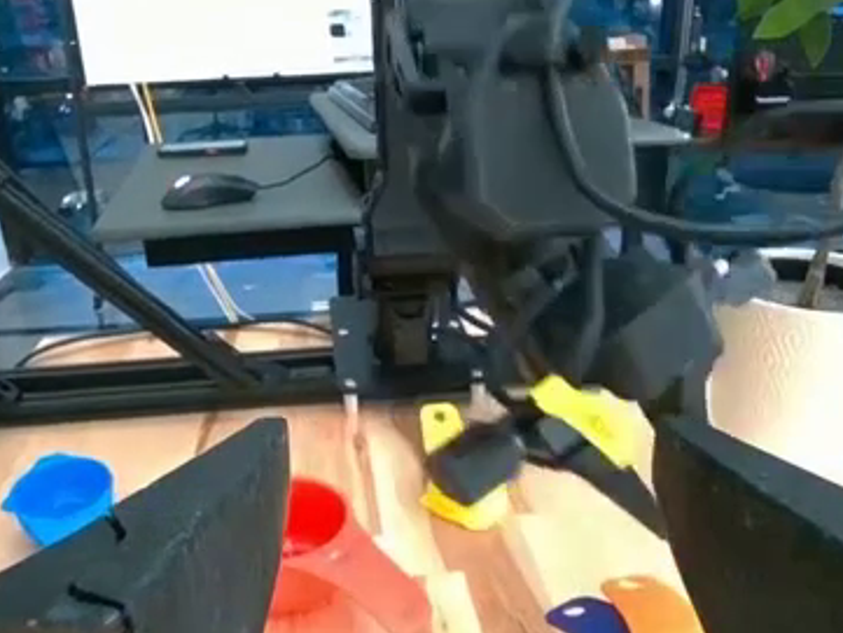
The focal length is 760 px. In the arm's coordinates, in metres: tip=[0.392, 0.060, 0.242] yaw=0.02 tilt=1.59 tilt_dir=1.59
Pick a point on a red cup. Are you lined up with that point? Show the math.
Red cup: pixel (335, 561)
Where the gripper would land if lowered vertically: below the picture
Gap right in the picture: about -0.054 m
Gap up in the picture: about 0.227 m
Picture right, in the arm's axes = (cos(yaw), sin(yaw)) = (cos(0.02), sin(0.02)) = (1.000, 0.020)
Picture up, in the arm's axes = (-sin(yaw), cos(yaw)) = (-0.020, 1.000)
Move = gap right * picture right + gap up * picture up = -0.054 * (1.000, 0.020) + 0.227 * (-0.020, 1.000) = (-0.059, 0.226) m
Target = tip + move = (0.392, 0.060) + (-0.059, 0.226) = (0.333, 0.286) m
Length of the move = sqrt((-0.059)^2 + 0.226^2) = 0.234 m
Lined up (within 0.02 m)? 0.234 >= 0.02, so no
